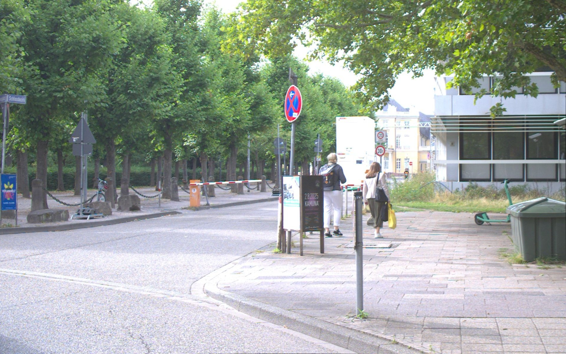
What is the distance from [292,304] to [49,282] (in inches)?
171

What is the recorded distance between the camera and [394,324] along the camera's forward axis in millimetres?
8598

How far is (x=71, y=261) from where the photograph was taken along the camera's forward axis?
52.8 feet

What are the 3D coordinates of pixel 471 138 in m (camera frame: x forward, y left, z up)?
(43.78, -8.26, 1.51)

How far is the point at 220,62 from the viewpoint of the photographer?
53375 millimetres

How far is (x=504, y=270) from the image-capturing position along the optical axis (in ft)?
44.1

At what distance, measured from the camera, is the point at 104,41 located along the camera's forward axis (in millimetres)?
32238

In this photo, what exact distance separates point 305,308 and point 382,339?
188 cm

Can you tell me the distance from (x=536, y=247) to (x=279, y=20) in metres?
13.6

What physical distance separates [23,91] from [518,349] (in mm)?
22685

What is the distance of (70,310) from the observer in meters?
10.4

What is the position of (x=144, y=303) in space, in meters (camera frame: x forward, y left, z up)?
(10.88, 1.48, -1.39)

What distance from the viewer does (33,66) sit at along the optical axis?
31.7 metres

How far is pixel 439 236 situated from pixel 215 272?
7990 mm

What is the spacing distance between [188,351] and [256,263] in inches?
287

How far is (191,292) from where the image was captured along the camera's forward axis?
11.6m

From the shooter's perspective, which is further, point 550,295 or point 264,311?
point 550,295

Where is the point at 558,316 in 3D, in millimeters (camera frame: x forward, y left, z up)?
(8924, -2452, -1254)

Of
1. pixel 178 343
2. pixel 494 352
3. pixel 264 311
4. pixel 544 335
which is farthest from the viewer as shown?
pixel 264 311

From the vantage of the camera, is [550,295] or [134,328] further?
[550,295]

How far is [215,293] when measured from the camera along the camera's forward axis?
11213 mm

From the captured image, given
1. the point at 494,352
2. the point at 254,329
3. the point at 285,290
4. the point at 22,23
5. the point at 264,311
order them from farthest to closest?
the point at 22,23
the point at 285,290
the point at 264,311
the point at 254,329
the point at 494,352
